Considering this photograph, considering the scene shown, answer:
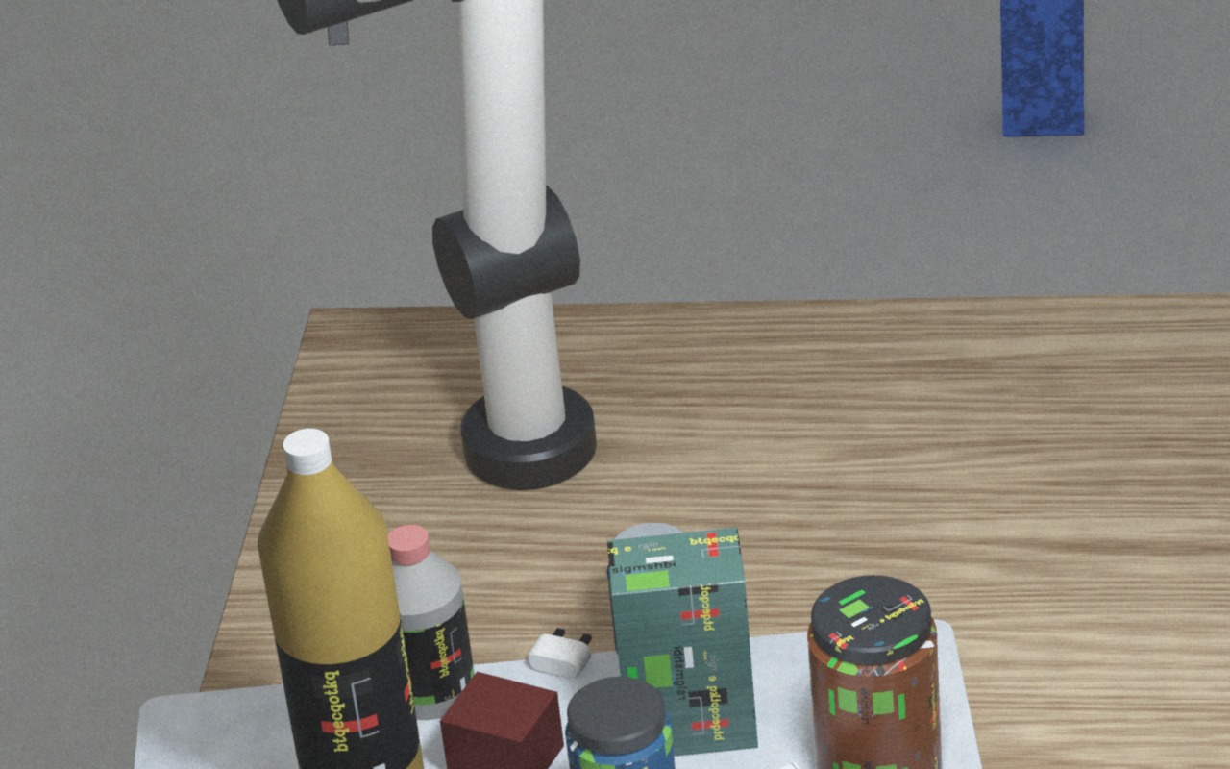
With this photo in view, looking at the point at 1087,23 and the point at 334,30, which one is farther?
the point at 1087,23

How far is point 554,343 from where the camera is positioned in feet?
8.748

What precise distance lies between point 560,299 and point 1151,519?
1.889 meters

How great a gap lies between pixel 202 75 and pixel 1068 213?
132.6 cm

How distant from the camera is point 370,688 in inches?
91.31

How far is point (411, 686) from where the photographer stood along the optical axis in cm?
246.2

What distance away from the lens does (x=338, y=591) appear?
2264 mm

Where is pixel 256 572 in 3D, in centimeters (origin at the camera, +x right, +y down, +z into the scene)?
(-28.1, 14.7, 264.2)

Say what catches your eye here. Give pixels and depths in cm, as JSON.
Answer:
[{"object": "bottle", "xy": [336, 618], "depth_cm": 227.6}]

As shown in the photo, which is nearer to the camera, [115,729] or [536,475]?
[536,475]

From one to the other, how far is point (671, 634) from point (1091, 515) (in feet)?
1.383

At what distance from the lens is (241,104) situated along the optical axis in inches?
192.65

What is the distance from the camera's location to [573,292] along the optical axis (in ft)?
14.514

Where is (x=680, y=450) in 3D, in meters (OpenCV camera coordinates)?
(0.053, 0.053, 2.724)

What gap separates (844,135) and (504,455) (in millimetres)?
2083

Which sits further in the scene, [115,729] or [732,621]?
[115,729]

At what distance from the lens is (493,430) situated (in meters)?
2.705

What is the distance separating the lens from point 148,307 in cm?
448.2
